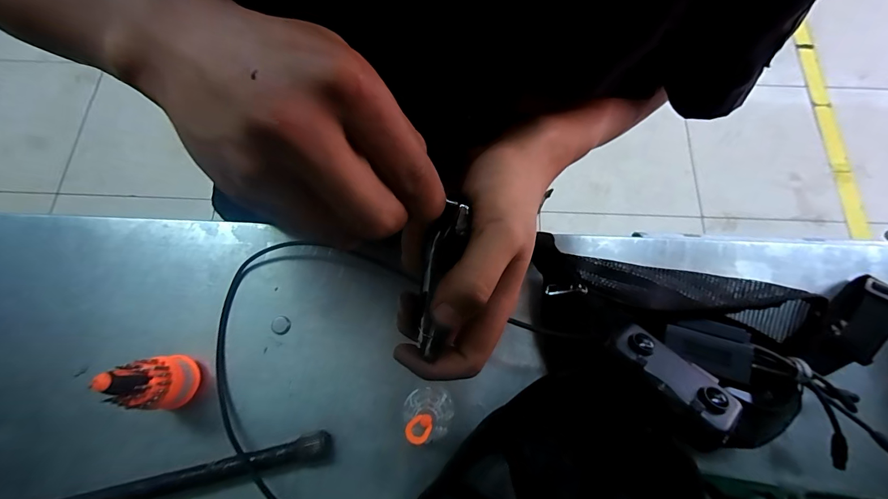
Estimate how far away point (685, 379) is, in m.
0.294
